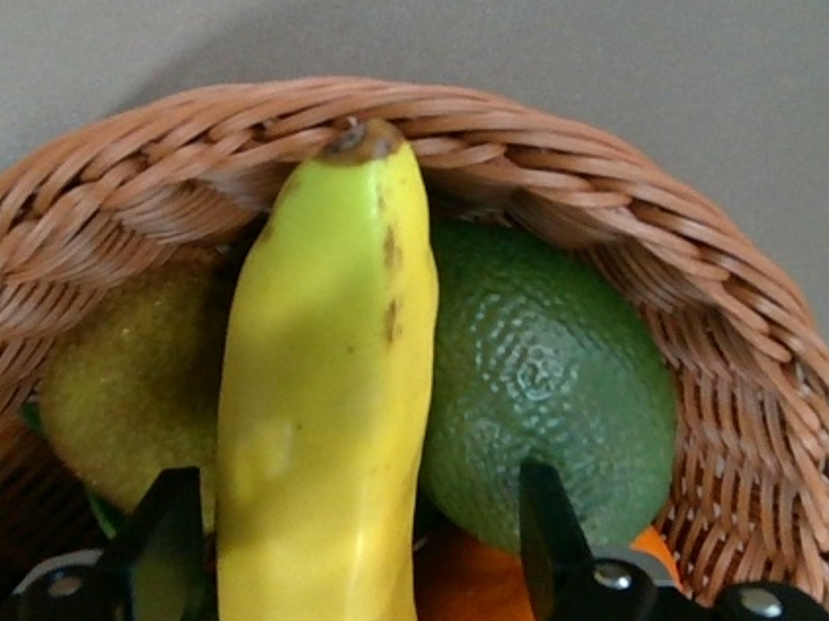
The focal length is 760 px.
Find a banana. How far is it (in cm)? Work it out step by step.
Position in the image: (326, 392)
Opposite edges: (220, 403), (428, 404)
Span in the image = sqrt((428 - 220)**2 + (404 - 403)**2) = 208 px
Real span ~ 3.7 cm
Distance from the camera = focal length * real span / span in the image = 760 * 3.7 / 208 = 13.5 cm
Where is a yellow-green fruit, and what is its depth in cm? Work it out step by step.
Position in the image: (130, 384)
Opposite edges: (121, 509), (140, 275)
Span in the image = sqrt((140 - 121)**2 + (509 - 275)**2) = 235 px
Real span ~ 5.3 cm
Distance from the camera = focal length * real span / span in the image = 760 * 5.3 / 235 = 17.1 cm
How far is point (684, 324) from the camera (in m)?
0.18
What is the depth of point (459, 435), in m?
0.16
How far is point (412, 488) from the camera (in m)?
0.14
